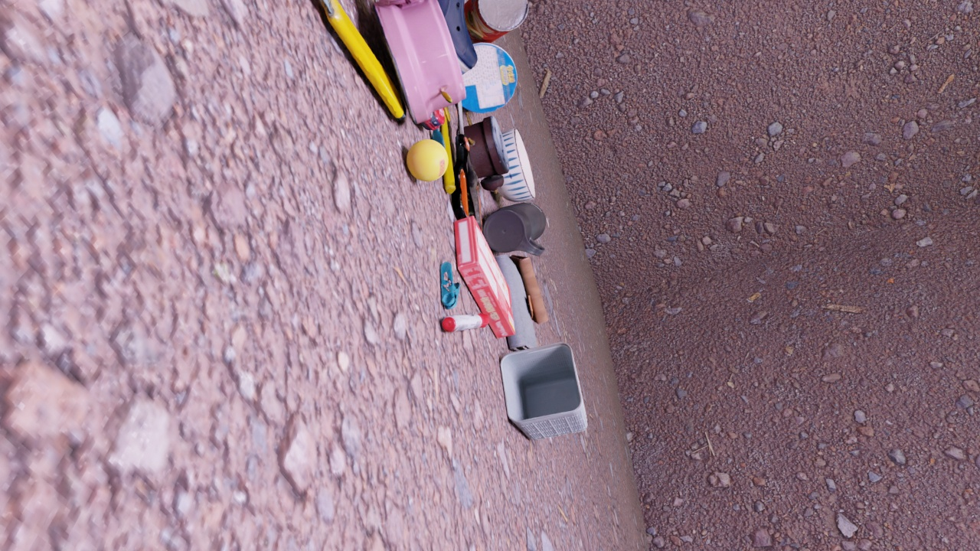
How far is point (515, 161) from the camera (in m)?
1.09
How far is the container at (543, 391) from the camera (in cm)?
88.3
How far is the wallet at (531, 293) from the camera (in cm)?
108.3
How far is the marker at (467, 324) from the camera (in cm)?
71.9
